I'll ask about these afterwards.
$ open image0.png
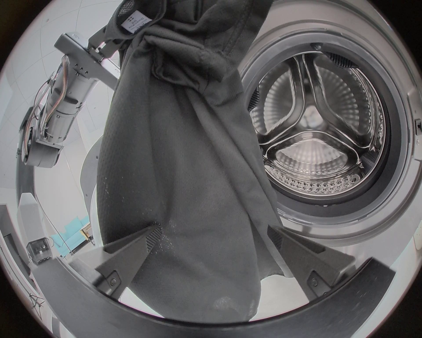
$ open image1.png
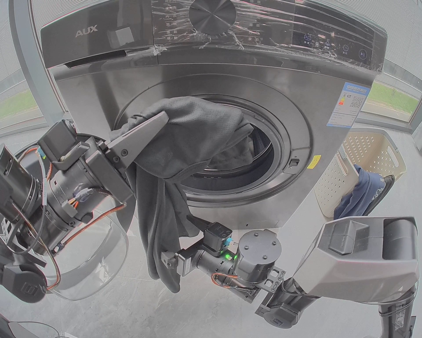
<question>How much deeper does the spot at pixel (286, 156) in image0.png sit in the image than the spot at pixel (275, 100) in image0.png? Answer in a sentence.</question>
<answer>The additional distance from the camera to the spot at pixel (286, 156) in image0.png, beyond the spot at pixel (275, 100) in image0.png, is 3 inches.</answer>
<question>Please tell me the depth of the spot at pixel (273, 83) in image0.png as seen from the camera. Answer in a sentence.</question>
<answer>From where the picture was taken, the spot at pixel (273, 83) in image0.png is about 13 inches away.</answer>
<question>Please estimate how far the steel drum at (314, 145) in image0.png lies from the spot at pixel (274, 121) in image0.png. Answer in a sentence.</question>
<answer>The distance from the steel drum at (314, 145) in image0.png to the spot at pixel (274, 121) in image0.png is 7 inches.</answer>
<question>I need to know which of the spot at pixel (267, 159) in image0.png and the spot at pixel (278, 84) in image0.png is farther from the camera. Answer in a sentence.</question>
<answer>Of the spot at pixel (267, 159) in image0.png and the spot at pixel (278, 84) in image0.png, the one farther from the camera is the spot at pixel (267, 159) in image0.png.</answer>
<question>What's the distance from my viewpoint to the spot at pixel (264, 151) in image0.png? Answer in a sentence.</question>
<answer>The camera is separated from the spot at pixel (264, 151) in image0.png by 19 inches.</answer>
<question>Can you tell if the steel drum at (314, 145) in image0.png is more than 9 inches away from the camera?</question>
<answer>Yep.</answer>
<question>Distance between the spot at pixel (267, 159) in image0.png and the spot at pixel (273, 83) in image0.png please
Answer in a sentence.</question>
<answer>A straight line from the spot at pixel (267, 159) in image0.png to the spot at pixel (273, 83) in image0.png would be 13 inches long.</answer>
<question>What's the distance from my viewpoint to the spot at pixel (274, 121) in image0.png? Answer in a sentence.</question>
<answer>Seen from the camera, the spot at pixel (274, 121) in image0.png lies at a depth of 16 inches.</answer>
